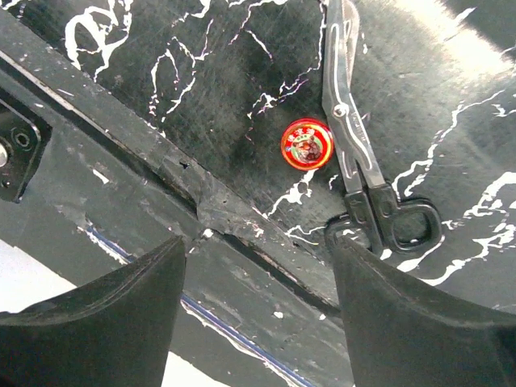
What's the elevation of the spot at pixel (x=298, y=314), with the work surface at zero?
0.0 inches.
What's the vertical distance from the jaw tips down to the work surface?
2.2 inches.
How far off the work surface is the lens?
6.9 inches.
